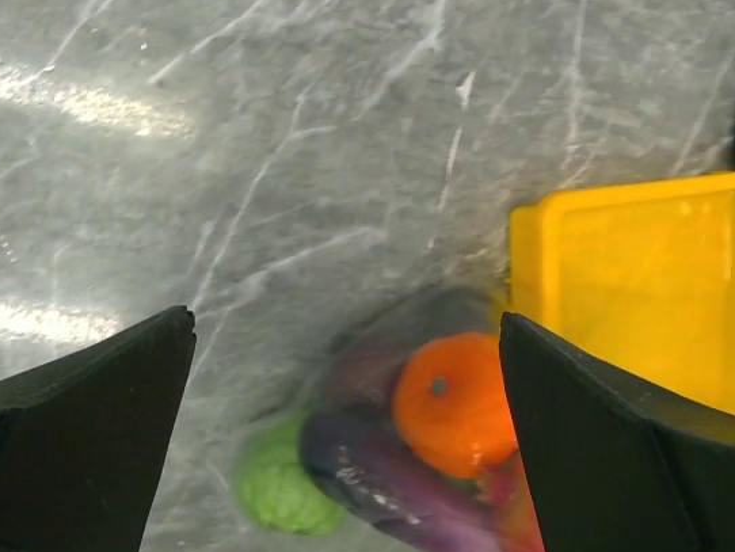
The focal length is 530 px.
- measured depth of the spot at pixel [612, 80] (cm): 39
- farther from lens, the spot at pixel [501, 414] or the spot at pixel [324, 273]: spot at pixel [324, 273]
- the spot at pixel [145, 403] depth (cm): 12
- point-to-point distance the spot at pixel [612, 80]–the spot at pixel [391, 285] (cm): 23
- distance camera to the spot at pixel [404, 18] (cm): 33
